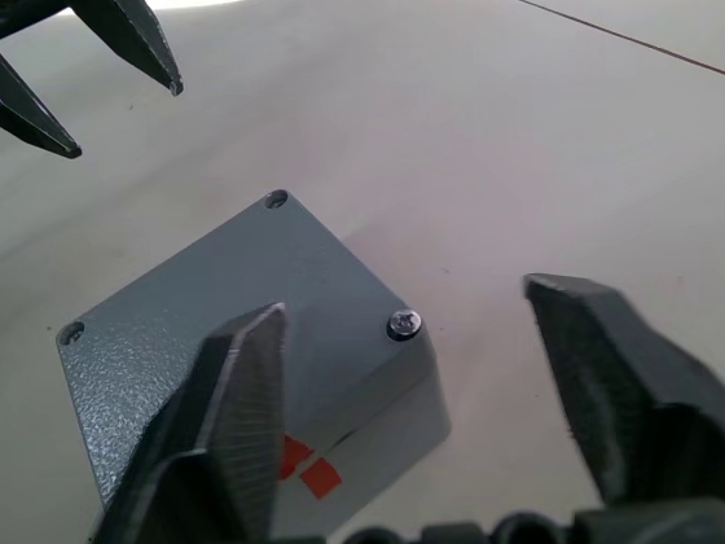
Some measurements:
The camera depth at the spot at (329, 314) is 118 mm.
The distance from the camera to the spot at (131, 44) is 157 mm.
The distance from the spot at (131, 44) to the spot at (301, 460) is 136 mm.
The camera sees the spot at (301, 460) at a depth of 109 mm.
From the viewpoint of this photo, the spot at (102, 522) is 60 mm away.
The depth of the spot at (354, 406) is 109 mm.
The spot at (249, 516) sits 69 mm from the camera.
